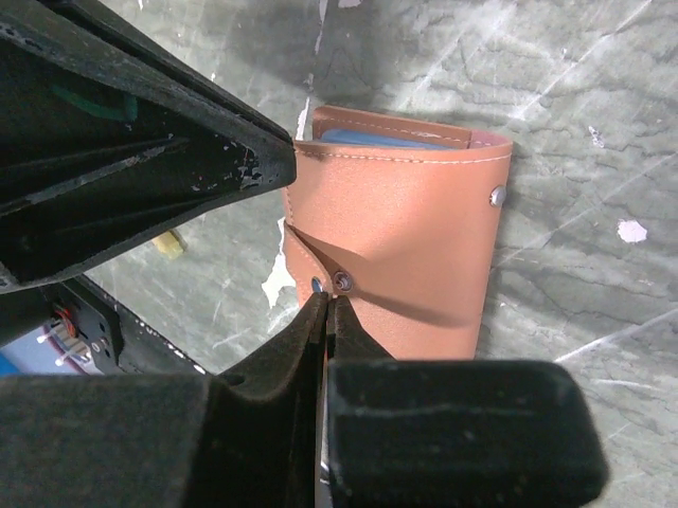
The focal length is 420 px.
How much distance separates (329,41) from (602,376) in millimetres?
150

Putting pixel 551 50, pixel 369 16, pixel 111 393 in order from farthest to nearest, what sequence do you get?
pixel 369 16, pixel 551 50, pixel 111 393

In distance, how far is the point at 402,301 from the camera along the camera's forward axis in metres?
0.140

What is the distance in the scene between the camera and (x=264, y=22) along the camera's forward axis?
0.152m

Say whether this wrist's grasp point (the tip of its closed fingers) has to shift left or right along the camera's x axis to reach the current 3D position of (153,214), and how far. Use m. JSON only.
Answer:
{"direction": "left", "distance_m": 0.051}

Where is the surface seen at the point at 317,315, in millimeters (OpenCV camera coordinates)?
(-8, 18, 118)

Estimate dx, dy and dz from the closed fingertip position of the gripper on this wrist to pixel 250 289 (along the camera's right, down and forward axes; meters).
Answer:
(-0.050, 0.004, 0.080)

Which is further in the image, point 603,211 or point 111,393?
point 603,211

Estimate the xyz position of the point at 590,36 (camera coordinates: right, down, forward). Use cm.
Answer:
(6.2, -5.5, 10.6)

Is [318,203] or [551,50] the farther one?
[318,203]

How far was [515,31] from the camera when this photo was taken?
0.113 metres

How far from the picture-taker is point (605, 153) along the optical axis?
0.115 metres

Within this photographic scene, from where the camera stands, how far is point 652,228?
11.7cm

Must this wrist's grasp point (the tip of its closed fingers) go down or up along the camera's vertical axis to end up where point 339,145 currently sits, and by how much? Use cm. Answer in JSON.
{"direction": "up", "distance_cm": 5.0}

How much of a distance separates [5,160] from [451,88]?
119mm

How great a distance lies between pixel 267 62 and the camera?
0.522 ft

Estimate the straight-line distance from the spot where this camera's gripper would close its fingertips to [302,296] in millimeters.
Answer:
21

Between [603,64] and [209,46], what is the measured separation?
0.143 m

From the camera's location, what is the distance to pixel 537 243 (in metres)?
0.136

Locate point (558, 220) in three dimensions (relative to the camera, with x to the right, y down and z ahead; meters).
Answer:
(0.066, -0.009, 0.129)

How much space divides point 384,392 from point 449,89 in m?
0.118

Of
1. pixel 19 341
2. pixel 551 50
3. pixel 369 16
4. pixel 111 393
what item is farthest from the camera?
pixel 19 341

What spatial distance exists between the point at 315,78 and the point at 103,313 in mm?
284

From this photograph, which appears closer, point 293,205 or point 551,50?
point 551,50

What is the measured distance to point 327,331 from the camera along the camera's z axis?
0.106 metres

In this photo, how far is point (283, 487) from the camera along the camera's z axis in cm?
6.1

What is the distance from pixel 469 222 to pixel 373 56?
6.4 cm
